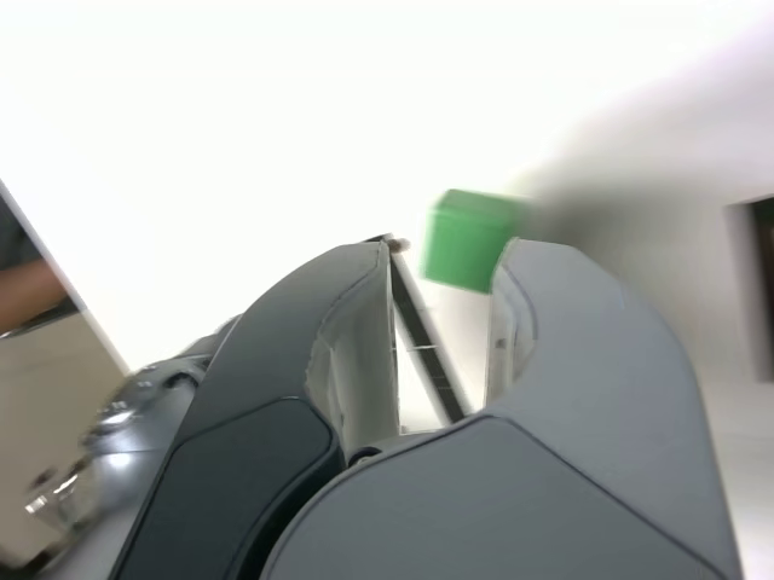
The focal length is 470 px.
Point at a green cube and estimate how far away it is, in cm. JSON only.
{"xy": [472, 224], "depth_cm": 22.6}
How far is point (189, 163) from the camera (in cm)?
30.7
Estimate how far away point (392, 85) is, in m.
0.25
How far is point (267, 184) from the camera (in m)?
0.30
